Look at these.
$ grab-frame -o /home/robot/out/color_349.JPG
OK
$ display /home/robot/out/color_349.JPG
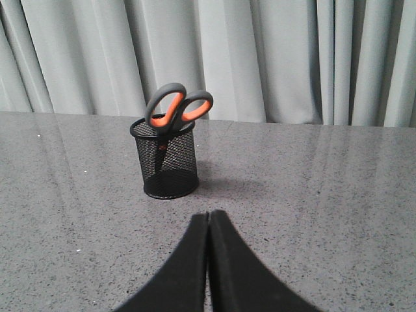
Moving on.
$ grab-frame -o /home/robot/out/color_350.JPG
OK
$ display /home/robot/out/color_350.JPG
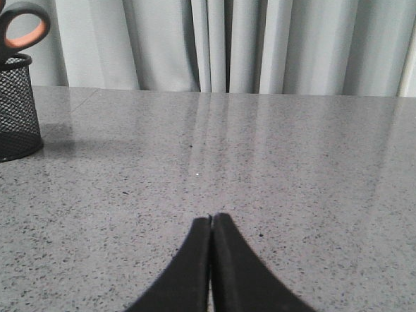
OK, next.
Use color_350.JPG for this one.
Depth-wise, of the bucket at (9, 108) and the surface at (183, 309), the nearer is the surface at (183, 309).
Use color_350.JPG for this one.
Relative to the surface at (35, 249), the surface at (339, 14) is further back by 36.0 centimetres.
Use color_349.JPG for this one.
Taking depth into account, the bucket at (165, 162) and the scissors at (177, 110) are 8.8 centimetres apart.
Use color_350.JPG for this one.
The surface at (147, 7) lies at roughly 61.5 centimetres from the camera.
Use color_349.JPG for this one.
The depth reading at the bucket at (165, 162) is 42.1 centimetres.
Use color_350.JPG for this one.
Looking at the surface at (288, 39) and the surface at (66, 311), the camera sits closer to the surface at (66, 311).
